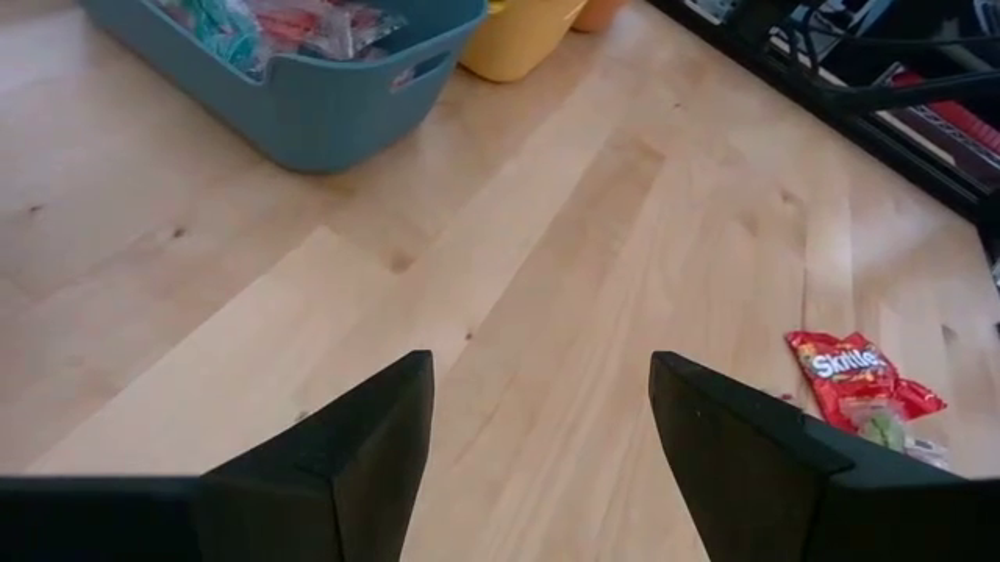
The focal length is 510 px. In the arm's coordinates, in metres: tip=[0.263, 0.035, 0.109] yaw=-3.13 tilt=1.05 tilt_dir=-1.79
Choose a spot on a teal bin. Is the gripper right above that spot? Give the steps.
Teal bin: pixel (328, 110)
Spot straight below the gripper: (415, 508)
Error right in the image ≈ -0.070 m
Error up in the image ≈ 0.145 m
Image right, in the arm's axes = (cos(yaw), sin(yaw)) = (cos(-3.13), sin(-3.13)) = (-1.000, -0.012)
Image up, in the arm's axes = (-sin(yaw), cos(yaw)) = (0.012, -1.000)
Move = error right × image right + error up × image up = -0.070 × (-1.000, -0.012) + 0.145 × (0.012, -1.000) = (0.072, -0.144) m
Goal = tip + move = (0.263, 0.035) + (0.072, -0.144) = (0.335, -0.109) m
Length of the move = √(0.072² + (-0.144)²) = 0.161 m
Lined up (within 0.02 m)? 0.161 ≥ 0.02, so no
